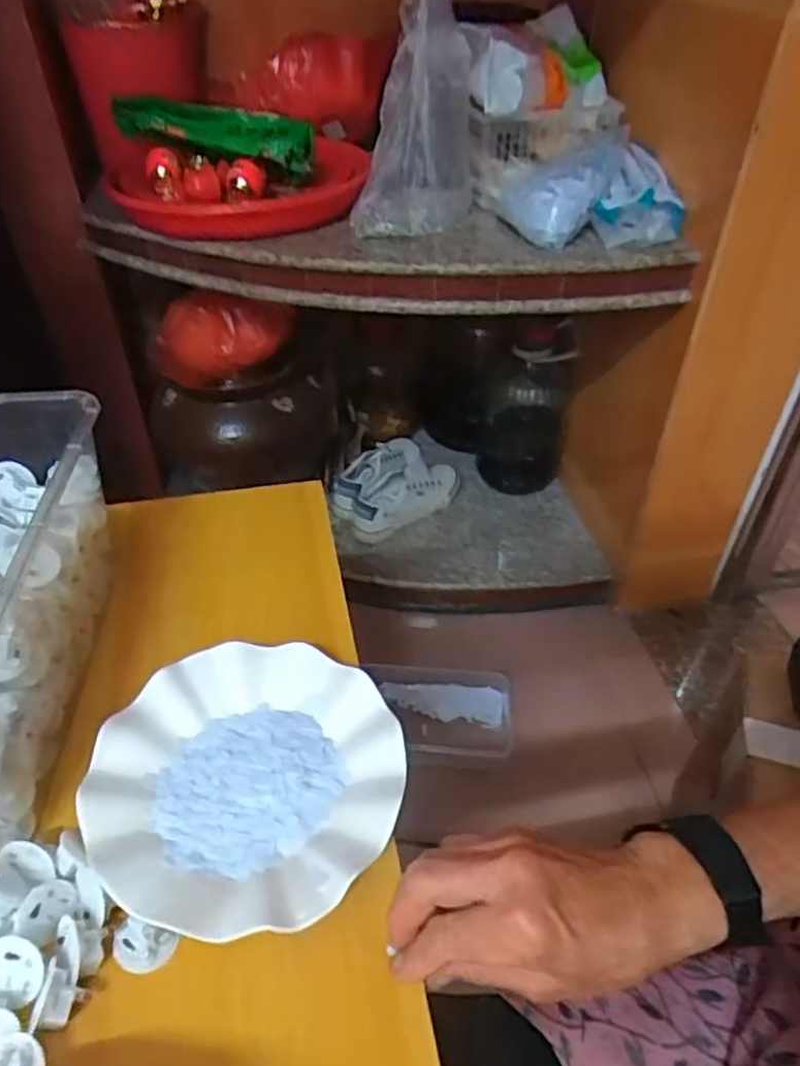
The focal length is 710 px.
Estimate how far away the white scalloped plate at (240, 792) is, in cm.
42.7
